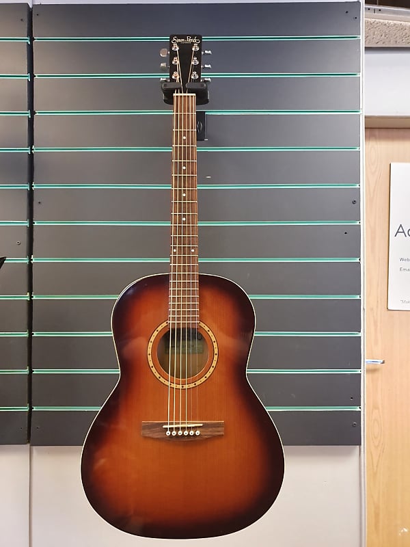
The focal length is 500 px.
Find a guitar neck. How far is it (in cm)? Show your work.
Pixel: (183, 216)
Edges: (183, 327), (185, 93)
Span in pixels = √((185 - 183)² + (327 - 93)²) = 234 px
Actual span ≈ 46.1 cm
Distance from the camera = focal length × actual span / span in pixels = 500 × 46.1 / 234 = 98.5 cm
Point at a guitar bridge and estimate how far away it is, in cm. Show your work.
Pixel: (182, 430)
Edges: (141, 431), (223, 429)
Span in pixels = √((223 - 141)² + (431 - 429)²) = 82 px
Actual span ≈ 15.8 cm
Distance from the camera = focal length × actual span / span in pixels = 500 × 15.8 / 82 = 96.3 cm
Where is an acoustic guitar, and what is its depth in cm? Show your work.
Pixel: (184, 380)
Edges: (180, 537), (184, 38)
Span in pixels = √((184 - 180)² + (537 - 38)²) = 499 px
Actual span ≈ 95.5 cm
Distance from the camera = focal length × actual span / span in pixels = 500 × 95.5 / 499 = 95.7 cm
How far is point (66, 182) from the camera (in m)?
1.144
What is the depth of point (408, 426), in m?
1.344
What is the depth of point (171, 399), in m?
0.950
